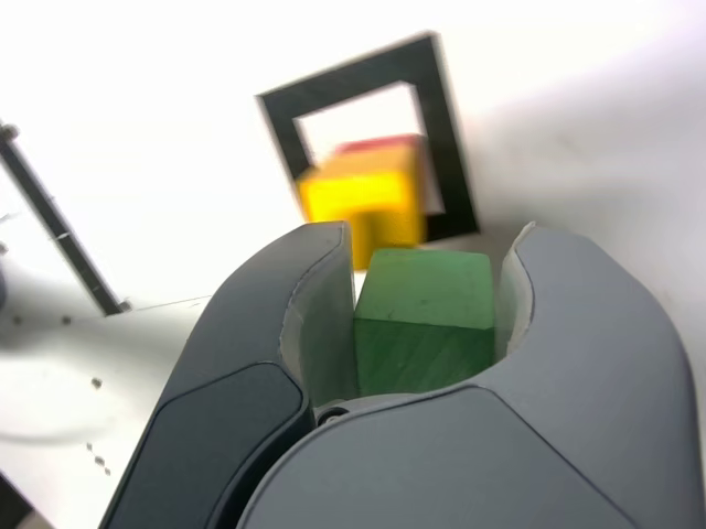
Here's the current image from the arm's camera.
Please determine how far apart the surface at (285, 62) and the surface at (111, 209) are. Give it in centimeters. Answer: Around 15.6 centimeters
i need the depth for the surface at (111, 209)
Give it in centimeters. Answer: Around 28.4 centimeters
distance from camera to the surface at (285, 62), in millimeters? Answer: Around 219 millimeters
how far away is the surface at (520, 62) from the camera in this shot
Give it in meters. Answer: Around 0.199 meters
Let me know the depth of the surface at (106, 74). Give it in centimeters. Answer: Around 24.1 centimeters
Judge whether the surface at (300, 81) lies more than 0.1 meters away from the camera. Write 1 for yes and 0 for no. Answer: 1
